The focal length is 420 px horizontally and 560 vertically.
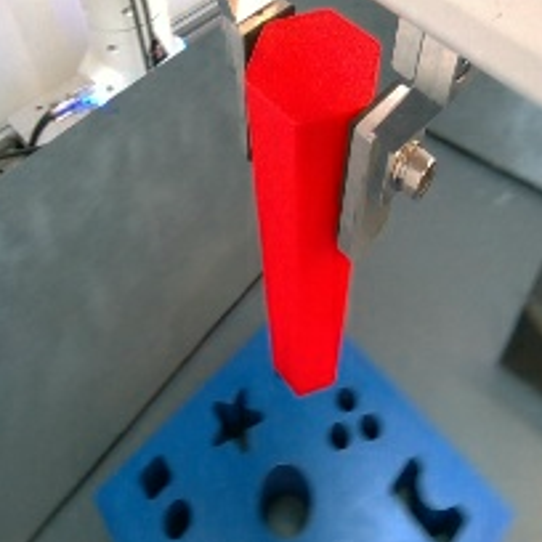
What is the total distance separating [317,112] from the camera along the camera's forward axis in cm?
11.9

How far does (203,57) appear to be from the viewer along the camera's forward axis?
470 mm

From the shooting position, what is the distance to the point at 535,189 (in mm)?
545

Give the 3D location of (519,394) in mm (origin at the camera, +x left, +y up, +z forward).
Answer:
(-245, -91, 401)

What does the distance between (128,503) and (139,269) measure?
168mm

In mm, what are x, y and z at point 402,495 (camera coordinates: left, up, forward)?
(-111, -143, 349)

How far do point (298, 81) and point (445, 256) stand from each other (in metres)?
0.43

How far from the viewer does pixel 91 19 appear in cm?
53.5

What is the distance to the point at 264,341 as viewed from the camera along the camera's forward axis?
39.4 centimetres

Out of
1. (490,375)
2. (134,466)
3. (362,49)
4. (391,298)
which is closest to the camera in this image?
(362,49)

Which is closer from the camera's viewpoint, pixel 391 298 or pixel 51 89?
pixel 391 298

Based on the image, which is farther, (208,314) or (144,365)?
(208,314)

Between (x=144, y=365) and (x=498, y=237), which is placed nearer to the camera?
(x=144, y=365)

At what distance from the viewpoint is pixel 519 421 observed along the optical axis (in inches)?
15.22

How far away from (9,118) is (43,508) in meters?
0.56

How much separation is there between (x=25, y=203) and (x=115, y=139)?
0.308ft

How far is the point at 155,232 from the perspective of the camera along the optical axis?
0.43 m

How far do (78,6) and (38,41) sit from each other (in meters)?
0.09

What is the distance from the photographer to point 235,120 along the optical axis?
19.12 inches

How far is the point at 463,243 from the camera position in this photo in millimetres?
506

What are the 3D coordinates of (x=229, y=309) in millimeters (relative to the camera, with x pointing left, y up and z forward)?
(47, -33, 477)

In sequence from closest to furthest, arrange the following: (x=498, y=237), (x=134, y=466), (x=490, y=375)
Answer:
(x=134, y=466) → (x=490, y=375) → (x=498, y=237)

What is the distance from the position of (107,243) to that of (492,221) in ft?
1.50
